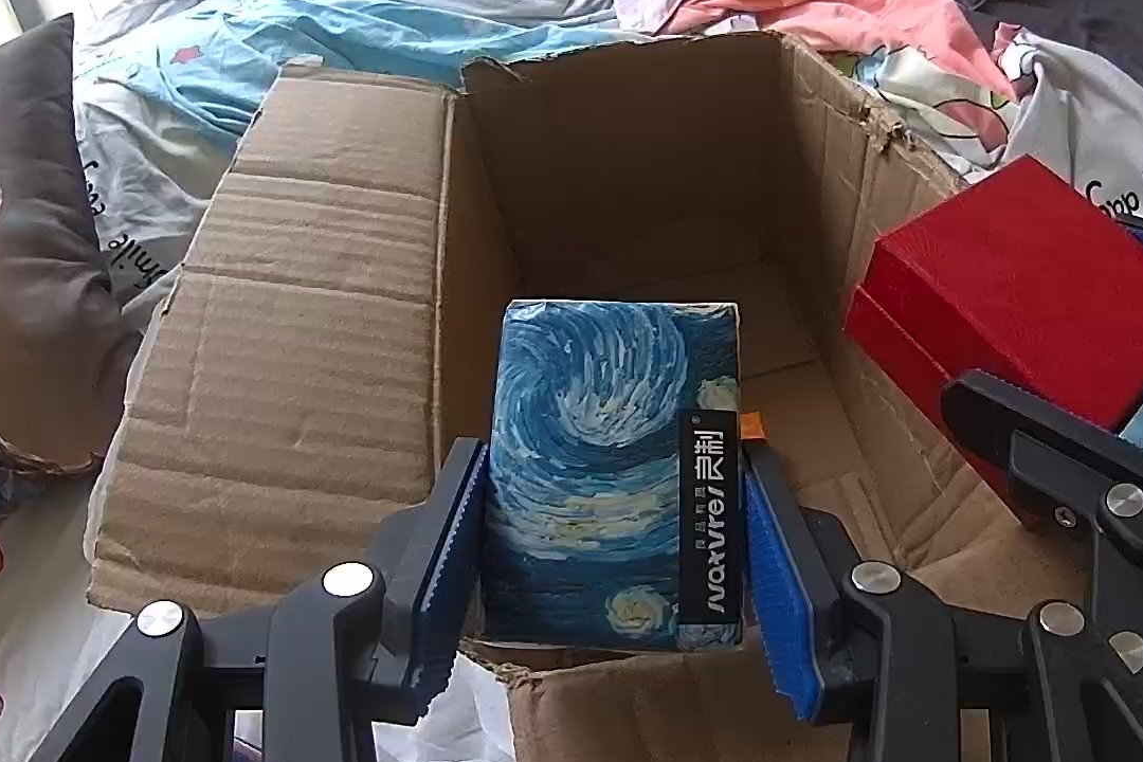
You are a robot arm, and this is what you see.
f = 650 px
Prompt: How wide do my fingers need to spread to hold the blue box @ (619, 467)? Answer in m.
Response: My estimate is 0.043 m.

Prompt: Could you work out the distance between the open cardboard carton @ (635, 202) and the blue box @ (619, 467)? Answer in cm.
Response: It's about 25.5 cm.

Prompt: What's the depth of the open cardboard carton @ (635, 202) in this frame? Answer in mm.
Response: Approximately 349 mm.

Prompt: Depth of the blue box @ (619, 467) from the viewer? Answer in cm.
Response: 10.6 cm from the camera.

